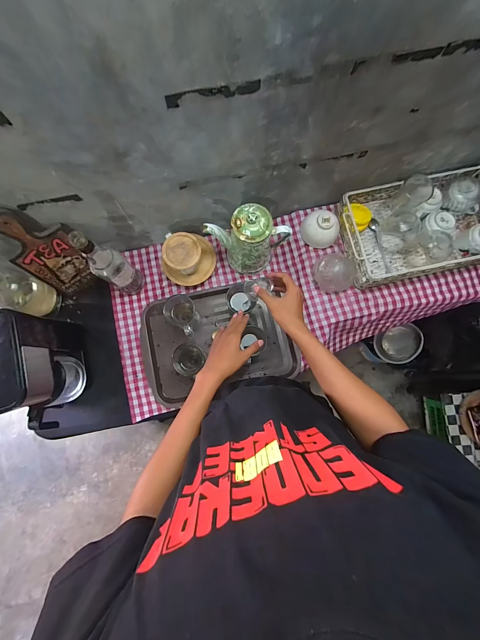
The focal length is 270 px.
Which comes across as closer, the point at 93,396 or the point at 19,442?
the point at 93,396

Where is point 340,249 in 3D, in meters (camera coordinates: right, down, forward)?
(0.297, -0.209, 0.787)

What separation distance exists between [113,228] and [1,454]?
4.956ft

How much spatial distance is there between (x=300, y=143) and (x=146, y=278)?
0.53 meters

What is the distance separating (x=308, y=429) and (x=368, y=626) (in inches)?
7.66

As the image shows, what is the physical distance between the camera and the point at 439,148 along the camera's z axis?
660 millimetres

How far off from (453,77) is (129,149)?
0.58 m

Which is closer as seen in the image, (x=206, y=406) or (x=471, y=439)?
(x=206, y=406)

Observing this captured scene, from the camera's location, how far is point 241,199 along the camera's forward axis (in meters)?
0.68

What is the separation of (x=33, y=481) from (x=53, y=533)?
26.9 cm

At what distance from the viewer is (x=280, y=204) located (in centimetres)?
74.9

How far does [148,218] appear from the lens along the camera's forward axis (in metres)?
0.68

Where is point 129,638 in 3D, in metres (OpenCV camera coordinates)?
(-0.071, 0.205, 0.171)

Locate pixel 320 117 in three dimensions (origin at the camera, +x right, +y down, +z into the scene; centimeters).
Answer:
(14.9, -37.3, 49.1)

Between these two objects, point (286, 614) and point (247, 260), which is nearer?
point (286, 614)

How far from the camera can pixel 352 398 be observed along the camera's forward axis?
42.7 centimetres

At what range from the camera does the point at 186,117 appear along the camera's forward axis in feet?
1.43

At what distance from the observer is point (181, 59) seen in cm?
35.3

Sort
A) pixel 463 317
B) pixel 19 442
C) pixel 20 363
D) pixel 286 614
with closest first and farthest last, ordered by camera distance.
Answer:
pixel 286 614
pixel 20 363
pixel 463 317
pixel 19 442

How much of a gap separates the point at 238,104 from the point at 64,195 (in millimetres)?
384

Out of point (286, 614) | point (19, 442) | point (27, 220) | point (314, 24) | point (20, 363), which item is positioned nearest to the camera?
point (286, 614)

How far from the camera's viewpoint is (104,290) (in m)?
0.79

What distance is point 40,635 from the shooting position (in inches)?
9.57
